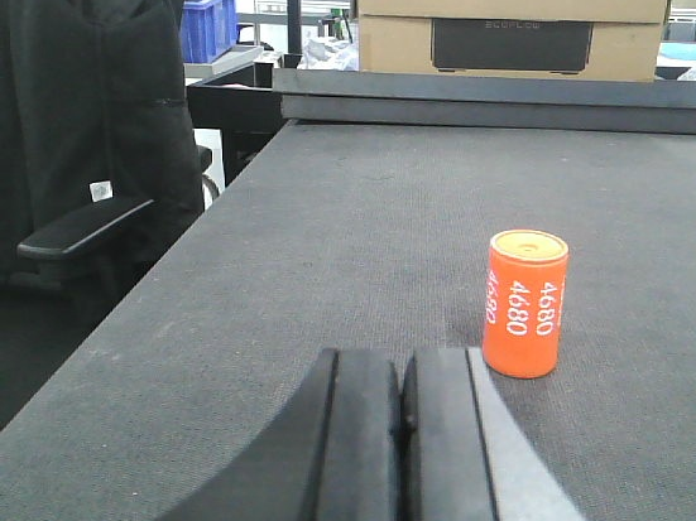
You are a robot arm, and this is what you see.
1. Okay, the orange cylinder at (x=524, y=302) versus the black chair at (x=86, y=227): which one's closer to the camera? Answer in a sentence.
Measured from the camera, the closer of the orange cylinder at (x=524, y=302) and the black chair at (x=86, y=227) is the orange cylinder.
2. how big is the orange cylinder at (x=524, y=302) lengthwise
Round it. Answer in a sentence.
The longest visible dimension of the orange cylinder at (x=524, y=302) is 9 cm.
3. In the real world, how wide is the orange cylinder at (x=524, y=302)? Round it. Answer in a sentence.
The physical width of the orange cylinder at (x=524, y=302) comes out to 4 cm.
